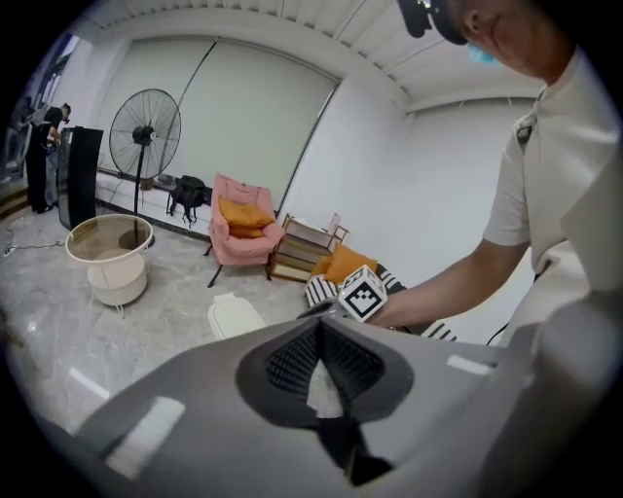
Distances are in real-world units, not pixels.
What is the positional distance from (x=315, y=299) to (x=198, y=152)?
2.17 m

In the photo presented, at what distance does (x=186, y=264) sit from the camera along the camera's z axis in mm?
1179

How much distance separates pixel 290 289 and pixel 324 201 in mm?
1104

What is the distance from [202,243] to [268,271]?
932mm

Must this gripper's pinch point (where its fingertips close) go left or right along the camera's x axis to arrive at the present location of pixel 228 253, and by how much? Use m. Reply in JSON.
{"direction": "left", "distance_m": 0.707}

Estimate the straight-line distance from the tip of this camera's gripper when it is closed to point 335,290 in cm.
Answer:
116.2

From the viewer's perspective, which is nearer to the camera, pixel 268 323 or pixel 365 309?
pixel 365 309

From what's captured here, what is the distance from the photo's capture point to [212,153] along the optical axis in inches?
55.11

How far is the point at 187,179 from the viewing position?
52.06 inches

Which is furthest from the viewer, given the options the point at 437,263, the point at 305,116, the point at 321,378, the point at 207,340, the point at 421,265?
the point at 305,116

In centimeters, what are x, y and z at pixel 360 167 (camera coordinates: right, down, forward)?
(59.1, -101.4, 166.6)

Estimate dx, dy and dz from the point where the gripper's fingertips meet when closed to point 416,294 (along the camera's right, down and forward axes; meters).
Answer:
(0.207, 0.044, 0.155)

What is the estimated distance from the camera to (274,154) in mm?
1608

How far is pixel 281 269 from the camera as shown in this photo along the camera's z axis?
1.66m

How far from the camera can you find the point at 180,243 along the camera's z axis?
1.38 metres

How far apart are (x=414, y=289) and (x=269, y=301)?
1.28 m

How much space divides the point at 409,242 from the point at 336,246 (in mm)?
721

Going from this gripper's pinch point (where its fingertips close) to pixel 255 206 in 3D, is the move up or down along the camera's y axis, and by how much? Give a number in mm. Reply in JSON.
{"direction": "up", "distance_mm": 486}

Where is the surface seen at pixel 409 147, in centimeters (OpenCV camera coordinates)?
(123.3, -130.3, 147.4)

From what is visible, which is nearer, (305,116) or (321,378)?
(321,378)

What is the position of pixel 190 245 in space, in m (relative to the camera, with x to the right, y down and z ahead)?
(-1.456, -0.031, 1.440)

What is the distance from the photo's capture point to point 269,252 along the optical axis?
1367 mm

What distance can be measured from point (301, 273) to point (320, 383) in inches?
45.97

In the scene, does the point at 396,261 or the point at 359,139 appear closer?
the point at 396,261

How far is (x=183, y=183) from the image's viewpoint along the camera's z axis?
4.197ft

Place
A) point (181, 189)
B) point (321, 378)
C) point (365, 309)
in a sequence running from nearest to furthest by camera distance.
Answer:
point (365, 309) → point (321, 378) → point (181, 189)

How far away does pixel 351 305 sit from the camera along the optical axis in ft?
0.82
